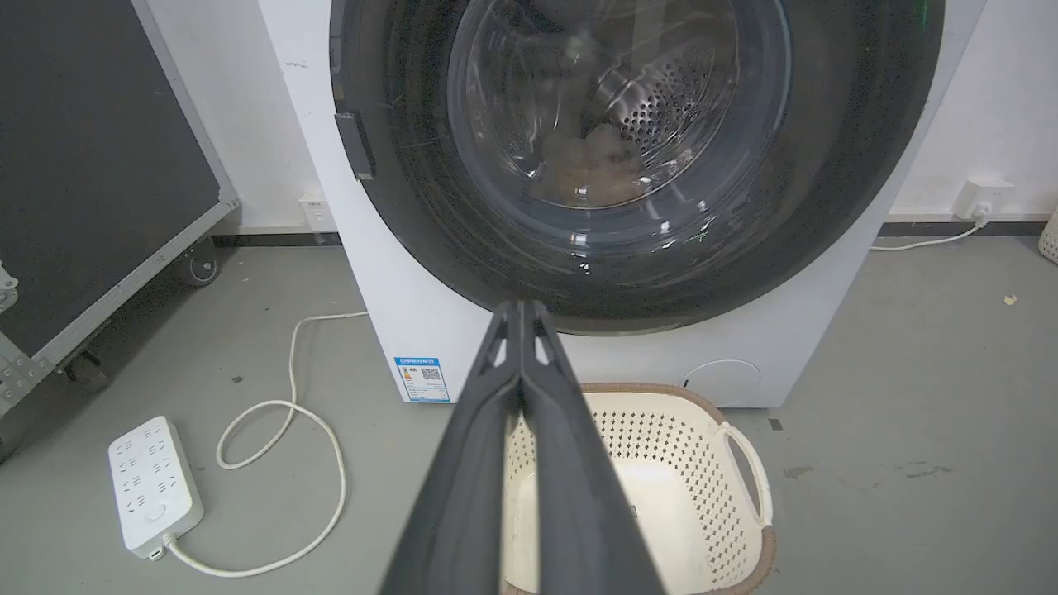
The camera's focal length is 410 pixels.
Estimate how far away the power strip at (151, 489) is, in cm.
57.9
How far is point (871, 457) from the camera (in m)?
0.581
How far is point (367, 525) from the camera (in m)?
0.557
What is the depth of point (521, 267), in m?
0.453
